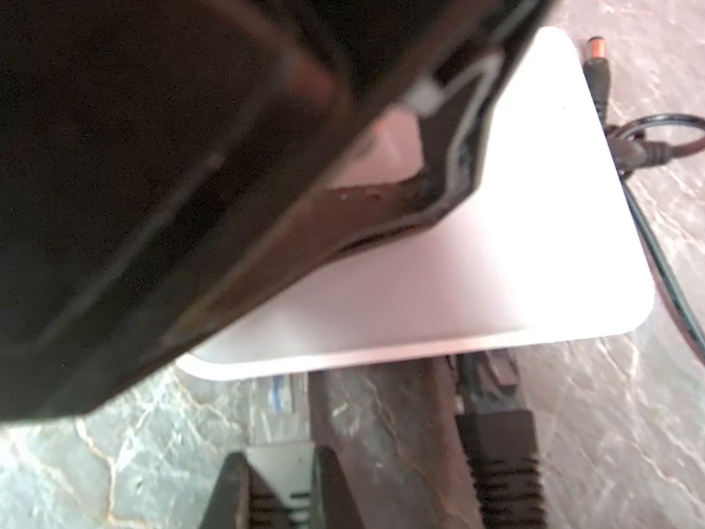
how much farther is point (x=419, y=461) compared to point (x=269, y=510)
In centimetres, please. Taking point (x=269, y=510) as the reference, point (x=419, y=461) is farther away by 4.2 cm.
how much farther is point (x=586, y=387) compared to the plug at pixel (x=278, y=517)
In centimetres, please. Taking the plug at pixel (x=278, y=517) as the reference, point (x=586, y=387) is farther away by 6.7 cm.
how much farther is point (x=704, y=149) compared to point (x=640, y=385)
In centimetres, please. Taking point (x=640, y=385) as the reference, point (x=704, y=149) is farther away by 4.3 cm.
